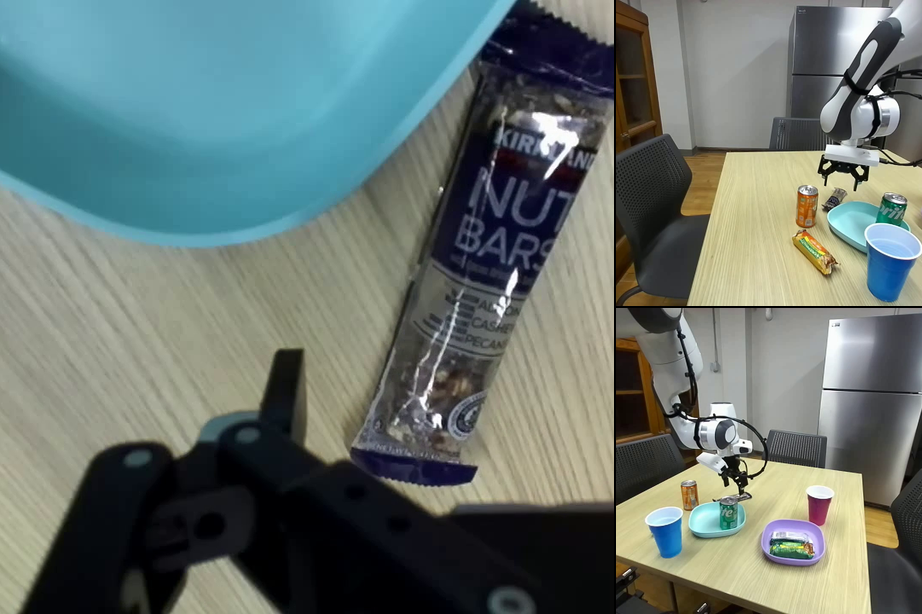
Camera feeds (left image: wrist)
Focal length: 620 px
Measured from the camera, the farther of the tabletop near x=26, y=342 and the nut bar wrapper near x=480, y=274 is the tabletop.
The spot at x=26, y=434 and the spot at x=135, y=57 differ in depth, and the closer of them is the spot at x=135, y=57.
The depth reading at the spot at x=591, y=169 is 0.185 meters.
